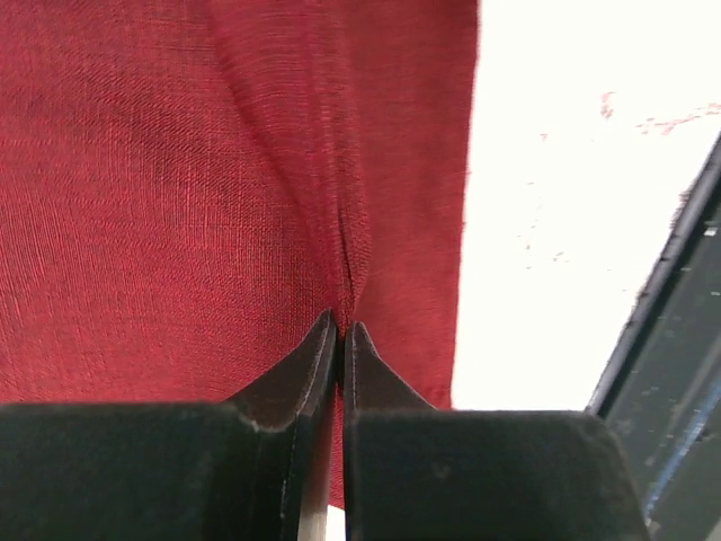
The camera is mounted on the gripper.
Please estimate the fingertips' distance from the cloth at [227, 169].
0.077m from the fingertips.
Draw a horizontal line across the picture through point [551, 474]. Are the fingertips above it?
Yes.
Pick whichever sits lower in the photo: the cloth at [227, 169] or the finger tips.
In the photo, the finger tips appear lower than the cloth at [227, 169].
